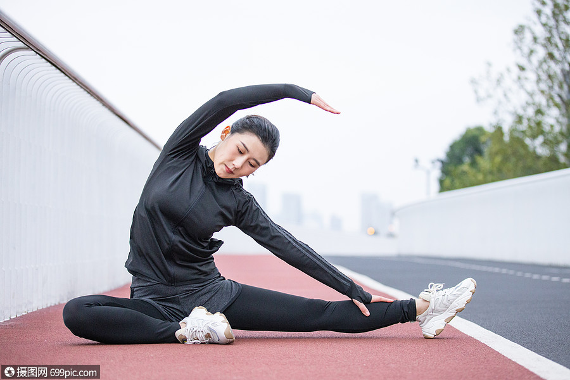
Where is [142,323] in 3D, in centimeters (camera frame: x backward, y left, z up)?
(-369, 75, -71)

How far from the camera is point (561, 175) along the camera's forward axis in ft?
54.0

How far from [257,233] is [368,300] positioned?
0.78m

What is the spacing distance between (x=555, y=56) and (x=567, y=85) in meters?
1.33

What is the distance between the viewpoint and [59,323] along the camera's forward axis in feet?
15.6

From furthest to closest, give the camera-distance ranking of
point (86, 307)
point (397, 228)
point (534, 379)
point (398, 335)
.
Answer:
point (397, 228)
point (398, 335)
point (86, 307)
point (534, 379)

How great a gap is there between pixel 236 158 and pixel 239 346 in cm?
103

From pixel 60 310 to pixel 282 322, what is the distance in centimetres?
235

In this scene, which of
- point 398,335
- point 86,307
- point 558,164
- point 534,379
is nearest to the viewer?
point 534,379

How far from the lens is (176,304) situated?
154 inches

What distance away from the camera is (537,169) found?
29750mm

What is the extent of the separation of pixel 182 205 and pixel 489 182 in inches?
1544

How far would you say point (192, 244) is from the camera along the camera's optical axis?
12.6 ft

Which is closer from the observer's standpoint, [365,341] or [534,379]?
[534,379]

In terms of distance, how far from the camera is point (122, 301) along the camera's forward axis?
12.3 feet

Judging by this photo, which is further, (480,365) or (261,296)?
(261,296)

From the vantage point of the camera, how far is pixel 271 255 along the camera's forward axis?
23922 mm

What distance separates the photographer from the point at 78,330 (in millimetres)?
3656

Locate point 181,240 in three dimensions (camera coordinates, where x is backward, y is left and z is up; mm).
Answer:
(-3760, 561, -276)

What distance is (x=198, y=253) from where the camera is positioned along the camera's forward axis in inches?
154

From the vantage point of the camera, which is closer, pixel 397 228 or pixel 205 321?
pixel 205 321

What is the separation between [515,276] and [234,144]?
28.6 ft

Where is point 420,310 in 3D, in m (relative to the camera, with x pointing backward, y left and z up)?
(-4.12, -0.80, -0.72)
